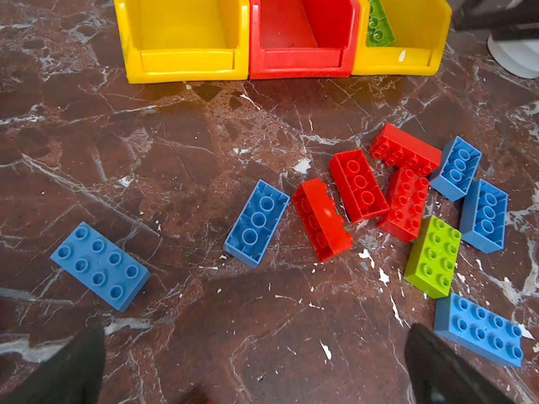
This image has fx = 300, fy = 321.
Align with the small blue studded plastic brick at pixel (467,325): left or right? right
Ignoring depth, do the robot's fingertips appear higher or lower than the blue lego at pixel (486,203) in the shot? lower
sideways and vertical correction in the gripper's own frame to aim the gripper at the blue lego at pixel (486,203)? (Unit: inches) right 9.4in, down 3.2in
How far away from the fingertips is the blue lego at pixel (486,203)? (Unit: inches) 12.7in
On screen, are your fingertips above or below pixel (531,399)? above
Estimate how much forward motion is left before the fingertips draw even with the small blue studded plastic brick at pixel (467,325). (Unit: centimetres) 10.7cm
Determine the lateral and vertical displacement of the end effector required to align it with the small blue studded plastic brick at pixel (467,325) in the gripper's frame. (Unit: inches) right 7.0in, down 5.2in
